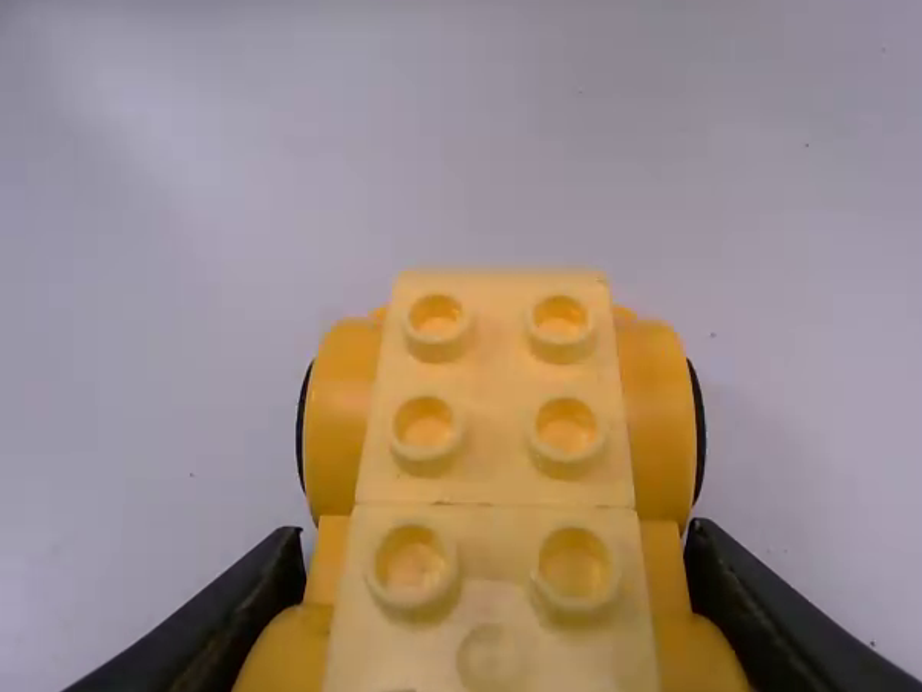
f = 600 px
Operator: What's the left-right and up-down distance between where the gripper is pointing and the yellow lego car at <493, 461>?
Robot: To center the yellow lego car at <493, 461> on the tool axis, the gripper moves 0 millimeters left and 31 millimeters up.
